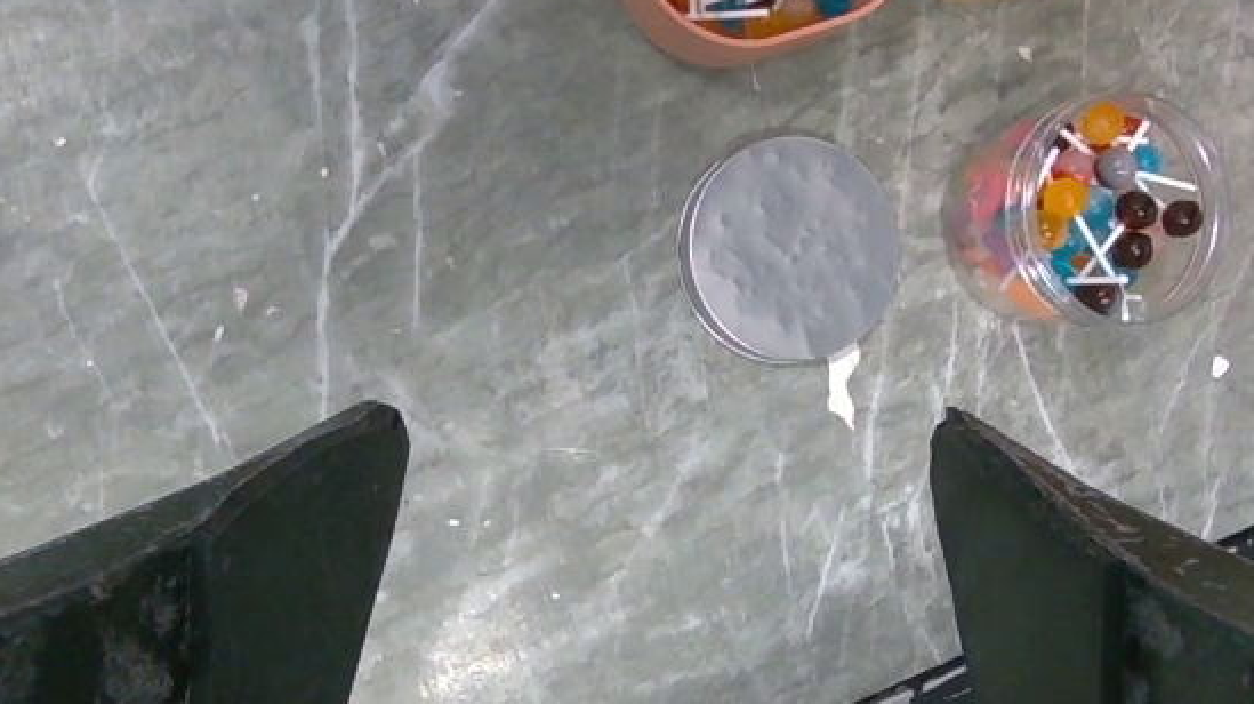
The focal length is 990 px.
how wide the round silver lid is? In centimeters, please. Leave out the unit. 8.3
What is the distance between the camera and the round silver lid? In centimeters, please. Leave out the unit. 36.2
